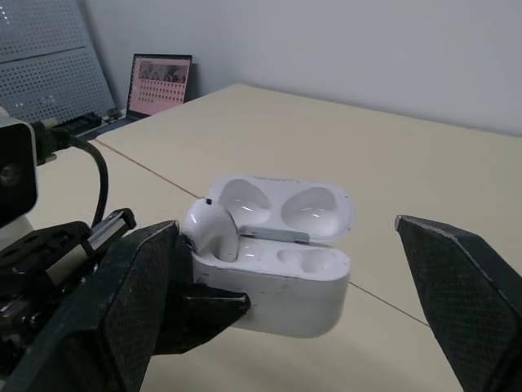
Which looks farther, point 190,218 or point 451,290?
point 190,218

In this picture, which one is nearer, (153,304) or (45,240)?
(153,304)

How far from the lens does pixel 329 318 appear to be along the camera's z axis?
109 millimetres

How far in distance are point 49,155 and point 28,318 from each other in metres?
0.08

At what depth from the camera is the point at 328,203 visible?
4.64 inches

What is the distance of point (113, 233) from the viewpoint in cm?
15.7

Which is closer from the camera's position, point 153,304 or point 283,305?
point 153,304

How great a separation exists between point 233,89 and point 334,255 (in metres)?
0.79

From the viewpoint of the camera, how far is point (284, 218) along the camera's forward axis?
0.12 m

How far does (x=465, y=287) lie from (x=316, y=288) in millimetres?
43

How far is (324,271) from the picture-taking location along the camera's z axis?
0.11 meters

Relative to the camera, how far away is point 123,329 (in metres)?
0.06

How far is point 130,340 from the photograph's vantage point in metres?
0.07

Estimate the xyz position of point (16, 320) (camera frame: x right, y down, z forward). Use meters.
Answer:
(-0.087, 0.044, 0.110)

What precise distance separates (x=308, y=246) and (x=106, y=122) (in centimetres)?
131.6

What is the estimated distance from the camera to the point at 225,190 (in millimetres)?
119

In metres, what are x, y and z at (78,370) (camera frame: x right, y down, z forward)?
(-0.033, 0.031, 0.056)
